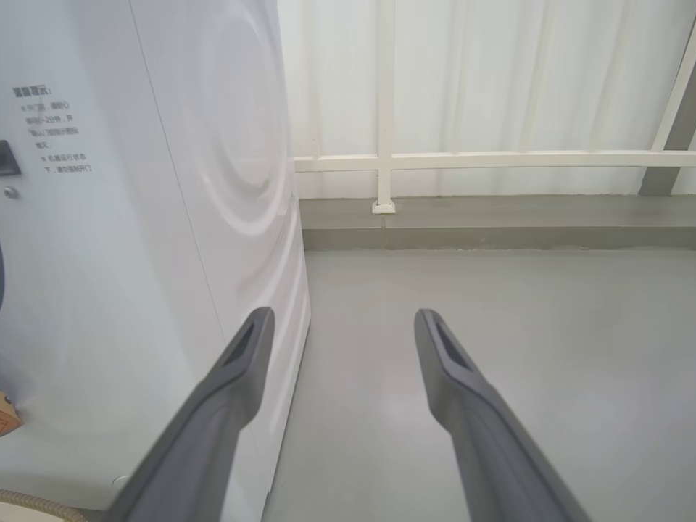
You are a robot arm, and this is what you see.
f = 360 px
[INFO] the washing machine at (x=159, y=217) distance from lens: 23.7 cm
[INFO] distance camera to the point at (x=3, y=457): 36.9 cm
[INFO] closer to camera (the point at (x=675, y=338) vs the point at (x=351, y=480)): The point at (x=351, y=480)
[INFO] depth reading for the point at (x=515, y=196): 125.2 cm
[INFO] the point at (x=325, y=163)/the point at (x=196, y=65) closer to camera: The point at (x=196, y=65)
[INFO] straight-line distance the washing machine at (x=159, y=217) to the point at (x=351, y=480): 44.7 cm
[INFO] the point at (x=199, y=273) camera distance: 28.8 cm
